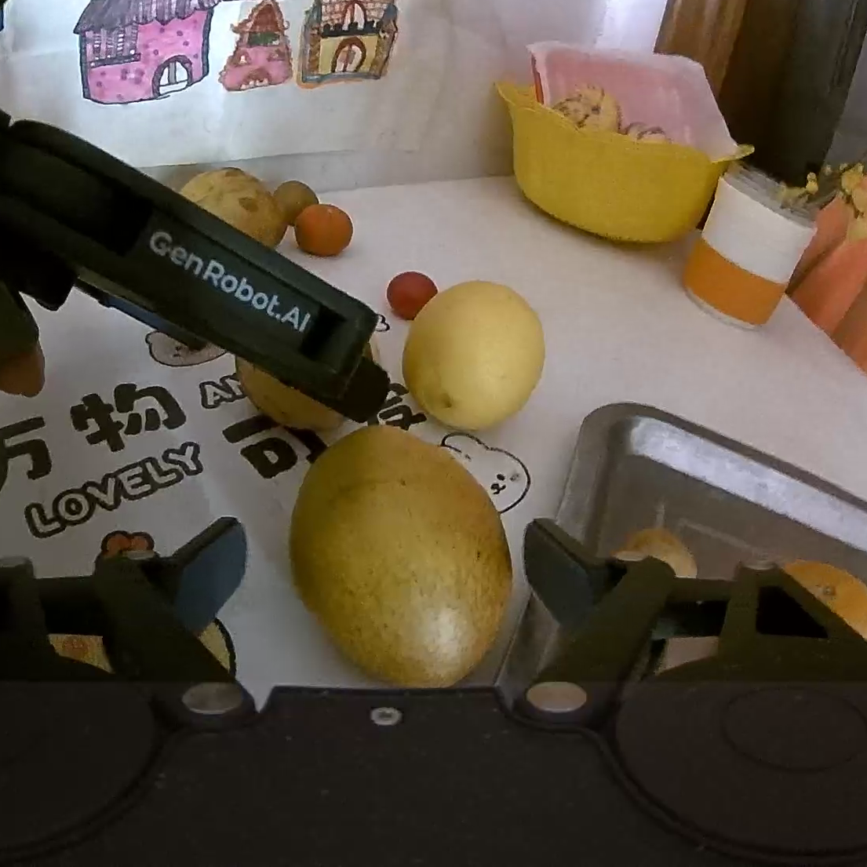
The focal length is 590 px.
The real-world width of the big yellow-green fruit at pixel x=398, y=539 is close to sixty-three millimetres.
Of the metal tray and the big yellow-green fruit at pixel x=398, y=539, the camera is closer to the big yellow-green fruit.
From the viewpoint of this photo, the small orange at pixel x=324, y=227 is three hundred twenty-three millimetres away.
